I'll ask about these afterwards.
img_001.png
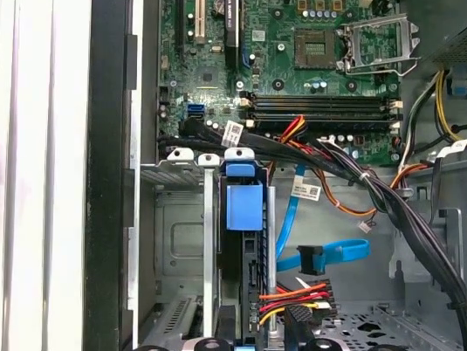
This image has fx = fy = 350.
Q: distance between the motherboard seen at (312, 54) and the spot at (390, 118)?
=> roughly 101 mm
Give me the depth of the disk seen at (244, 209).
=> roughly 201 mm
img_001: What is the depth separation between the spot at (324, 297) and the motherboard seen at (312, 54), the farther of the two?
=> roughly 142 mm
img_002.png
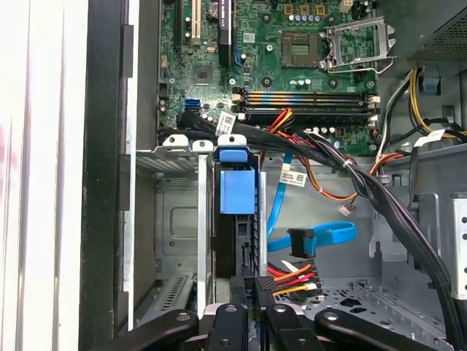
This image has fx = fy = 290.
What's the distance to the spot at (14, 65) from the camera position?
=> roughly 334 mm
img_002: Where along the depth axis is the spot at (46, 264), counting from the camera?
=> roughly 322 mm
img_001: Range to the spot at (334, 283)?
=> roughly 350 mm
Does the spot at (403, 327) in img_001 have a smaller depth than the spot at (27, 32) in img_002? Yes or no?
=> yes
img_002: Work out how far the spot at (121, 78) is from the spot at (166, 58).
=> roughly 174 mm
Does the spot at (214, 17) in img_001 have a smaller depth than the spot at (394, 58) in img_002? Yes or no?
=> no
